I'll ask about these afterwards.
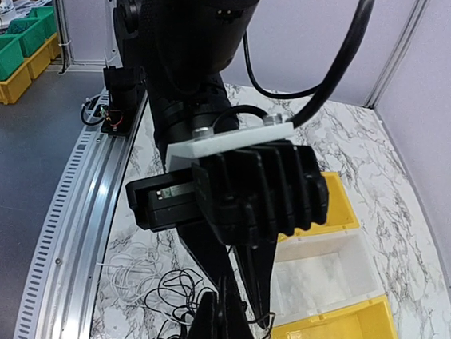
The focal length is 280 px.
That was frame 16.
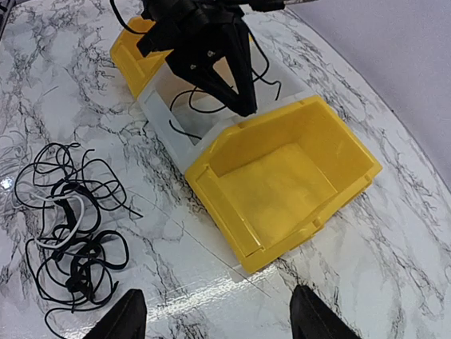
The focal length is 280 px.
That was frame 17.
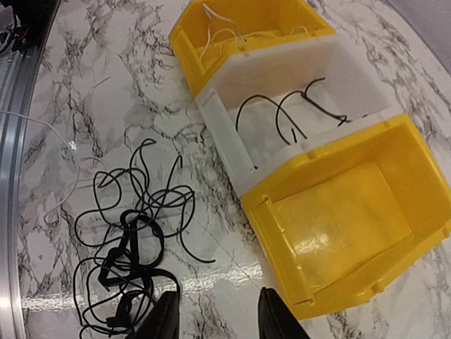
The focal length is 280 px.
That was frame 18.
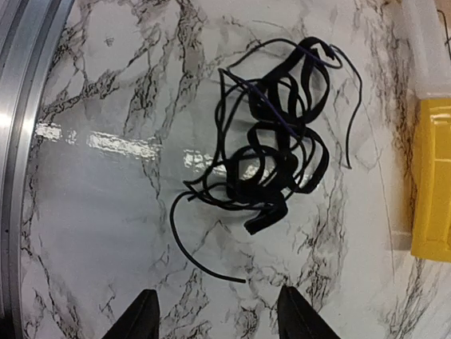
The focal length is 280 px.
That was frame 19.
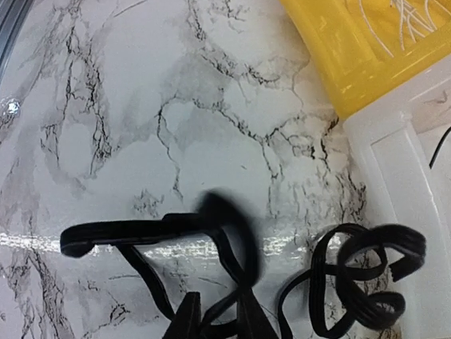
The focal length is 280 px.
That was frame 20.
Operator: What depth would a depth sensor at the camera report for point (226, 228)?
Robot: About 13.2 cm
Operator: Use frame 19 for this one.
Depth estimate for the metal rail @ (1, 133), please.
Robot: About 13.9 cm
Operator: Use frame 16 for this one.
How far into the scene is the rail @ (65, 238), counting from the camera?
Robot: About 40.3 cm
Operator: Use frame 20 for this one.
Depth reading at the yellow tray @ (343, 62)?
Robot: About 11.0 cm
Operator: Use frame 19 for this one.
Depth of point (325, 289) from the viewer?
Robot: About 18.3 cm
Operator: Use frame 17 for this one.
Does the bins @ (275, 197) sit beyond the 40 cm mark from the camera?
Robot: No
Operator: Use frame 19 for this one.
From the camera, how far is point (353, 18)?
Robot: About 18.5 cm
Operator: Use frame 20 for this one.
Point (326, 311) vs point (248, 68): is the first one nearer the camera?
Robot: Yes
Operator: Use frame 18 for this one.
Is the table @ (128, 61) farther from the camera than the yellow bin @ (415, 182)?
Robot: Yes
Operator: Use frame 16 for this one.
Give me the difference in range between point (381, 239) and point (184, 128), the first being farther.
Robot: About 34.3 cm
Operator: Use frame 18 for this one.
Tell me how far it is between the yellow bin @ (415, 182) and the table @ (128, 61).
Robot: About 39.0 cm
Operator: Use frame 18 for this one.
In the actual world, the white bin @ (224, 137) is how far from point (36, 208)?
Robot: About 23.0 cm
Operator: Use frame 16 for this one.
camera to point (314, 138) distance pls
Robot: About 66.8 cm
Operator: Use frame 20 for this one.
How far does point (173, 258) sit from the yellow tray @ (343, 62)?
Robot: About 12.2 cm
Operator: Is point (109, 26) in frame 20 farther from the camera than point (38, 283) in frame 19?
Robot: Yes
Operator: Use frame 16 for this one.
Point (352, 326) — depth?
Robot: About 37.9 cm
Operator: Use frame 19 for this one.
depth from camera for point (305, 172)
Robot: About 17.6 cm
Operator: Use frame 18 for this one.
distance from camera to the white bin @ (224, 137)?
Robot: About 26.0 cm
